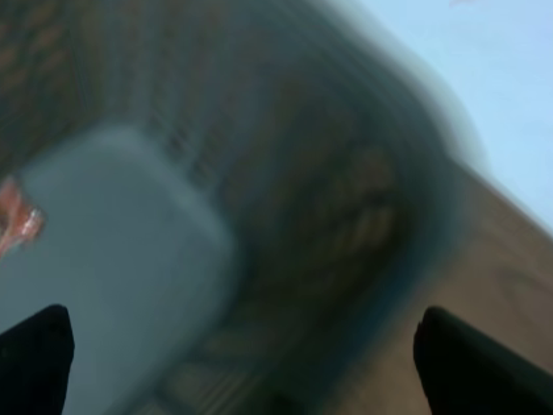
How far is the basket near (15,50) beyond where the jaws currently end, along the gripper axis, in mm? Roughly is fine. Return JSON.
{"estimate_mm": 233}
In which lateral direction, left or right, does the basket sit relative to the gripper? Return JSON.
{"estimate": "left"}
